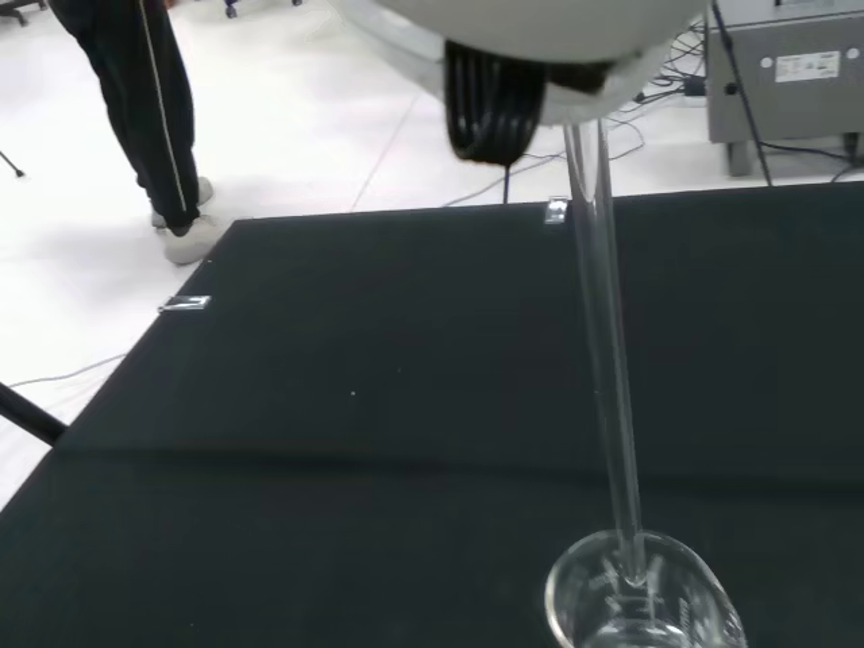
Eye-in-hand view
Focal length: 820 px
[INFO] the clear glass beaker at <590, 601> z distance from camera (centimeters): 36.4
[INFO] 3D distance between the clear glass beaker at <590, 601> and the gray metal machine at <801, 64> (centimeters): 202.9
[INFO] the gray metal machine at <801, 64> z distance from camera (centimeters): 204.9
